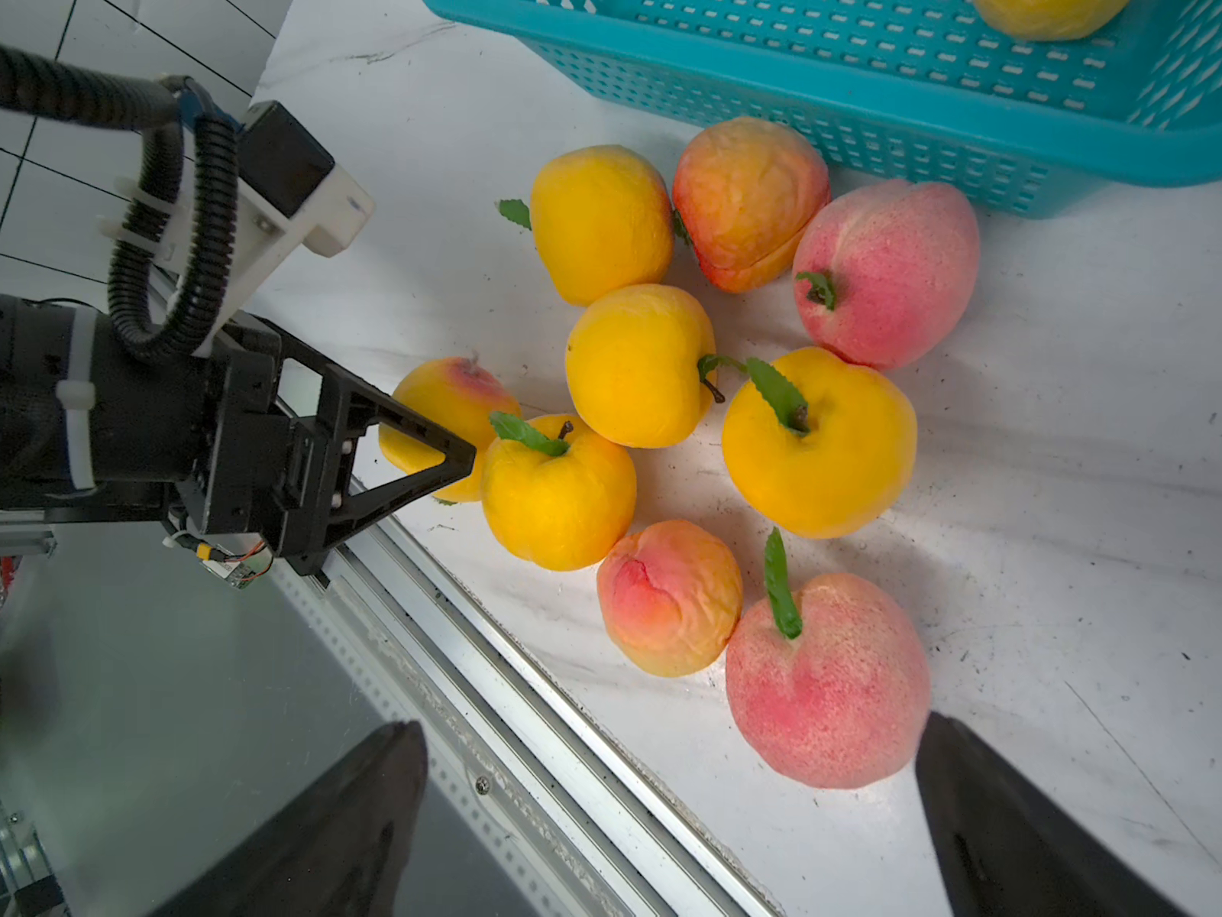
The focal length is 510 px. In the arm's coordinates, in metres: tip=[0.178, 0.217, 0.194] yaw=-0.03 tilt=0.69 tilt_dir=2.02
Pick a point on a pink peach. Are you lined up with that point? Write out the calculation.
Pink peach: at (827, 682)
Spot straight below the gripper: (778, 634)
Gap right in the image ≈ 0.019 m
Gap up in the image ≈ -0.011 m
Image right, in the arm's axes = (cos(yaw), sin(yaw)) = (cos(-0.03), sin(-0.03)) = (1.000, -0.030)
Image up, in the arm's axes = (-sin(yaw), cos(yaw)) = (0.030, 1.000)
Move = gap right · image right + gap up · image up = 0.019 · (1.000, -0.030) + (-0.011) · (0.030, 1.000) = (0.019, -0.012) m
New position = tip + move = (0.178, 0.217) + (0.019, -0.012) = (0.197, 0.205) m
Distance to move = √(0.019² + (-0.012)²) = 0.022 m
Lined up (within 0.02 m)? 0.022 ≥ 0.02, so no
